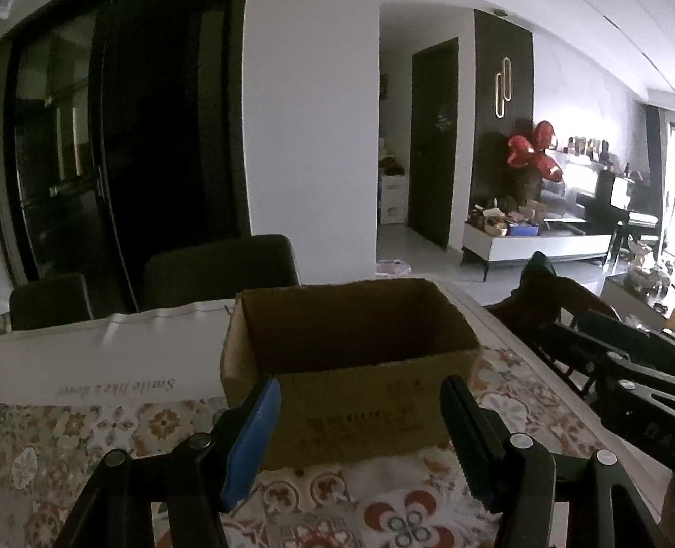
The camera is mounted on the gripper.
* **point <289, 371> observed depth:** 40.4 centimeters
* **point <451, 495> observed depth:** 25.1 centimeters
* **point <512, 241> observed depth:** 214.7 centimeters
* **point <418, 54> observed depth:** 270.6 centimeters
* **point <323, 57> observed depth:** 111.2 centimeters
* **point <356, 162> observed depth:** 135.6 centimeters
